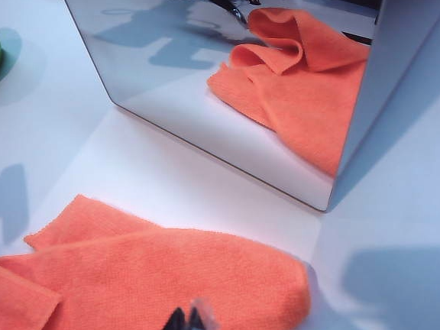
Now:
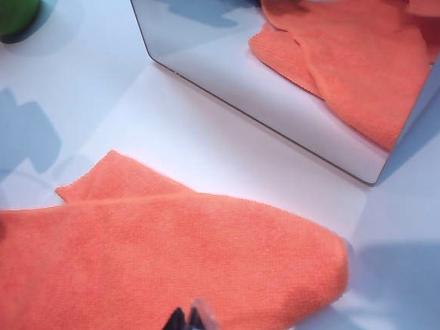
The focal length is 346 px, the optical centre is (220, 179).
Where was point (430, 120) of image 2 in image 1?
[371, 147]
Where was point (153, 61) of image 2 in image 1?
[115, 105]
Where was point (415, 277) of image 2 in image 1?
[371, 293]
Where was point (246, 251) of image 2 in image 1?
[215, 283]
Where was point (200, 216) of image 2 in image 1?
[169, 252]
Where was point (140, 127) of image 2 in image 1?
[107, 169]
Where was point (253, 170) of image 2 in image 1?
[218, 203]
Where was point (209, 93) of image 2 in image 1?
[172, 132]
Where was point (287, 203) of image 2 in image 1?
[251, 232]
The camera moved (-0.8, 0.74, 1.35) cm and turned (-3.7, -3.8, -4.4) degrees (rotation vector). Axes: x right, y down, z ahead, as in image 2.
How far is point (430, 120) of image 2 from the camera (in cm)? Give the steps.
Match in image 1: (371, 147)
Lens distortion: small
Without the rotation = (371, 147) rotated by (3.7, 3.8, 4.4) degrees = (403, 136)
Shift in x = 403 - 430 = -27 px
Pixels from centre = 403 - 220 = 183 px
Depth = (focal length · move right - pixels from centre · move ahead) / shift = (346 · (-0.8) - 183 · 1.35) / (-27) = (-276.8 - 247.05) / (-27) = -523.85 / (-27) = 19.4 cm
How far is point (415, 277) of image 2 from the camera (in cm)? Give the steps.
Match in image 1: (371, 293)
Lens distortion: small
Without the rotation = (371, 293) rotated by (3.7, 3.8, 4.4) degrees = (387, 284)
Shift in x = 387 - 415 = -28 px
Pixels from centre = 387 - 220 = 167 px
Depth = (focal length · move right - pixels from centre · move ahead) / shift = (346 · (-0.8) - 167 · 1.35) / (-28) = (-276.8 - 225.45) / (-28) = -502.25 / (-28) = 17.9 cm
